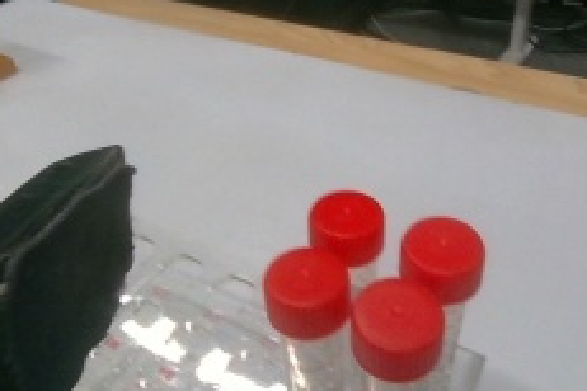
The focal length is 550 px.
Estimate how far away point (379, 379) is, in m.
0.119
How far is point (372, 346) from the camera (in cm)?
11.6
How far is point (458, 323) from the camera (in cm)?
14.4
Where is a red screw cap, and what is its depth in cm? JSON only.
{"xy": [306, 278], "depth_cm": 12.9}
